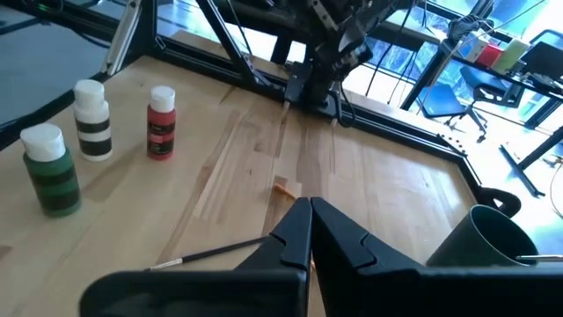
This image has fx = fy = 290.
**Question:** Setting something down next to the red bottle at [161, 111] but not between the red bottle at [161, 111] and the cup, which side of the red bottle at [161, 111] should it go, right or left?
**Answer:** Left

**Question:** If I drag the cup straight toward the red bottle at [161, 111], which way does it move in the image, left or right?
**Answer:** Left

